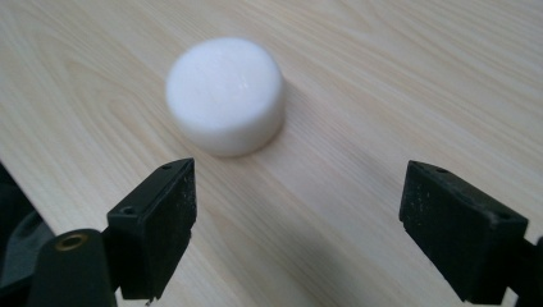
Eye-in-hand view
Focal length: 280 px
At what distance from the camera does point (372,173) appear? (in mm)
162 mm
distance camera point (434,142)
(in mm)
168 mm
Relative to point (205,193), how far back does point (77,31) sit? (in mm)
52 mm
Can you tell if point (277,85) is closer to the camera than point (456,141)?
yes
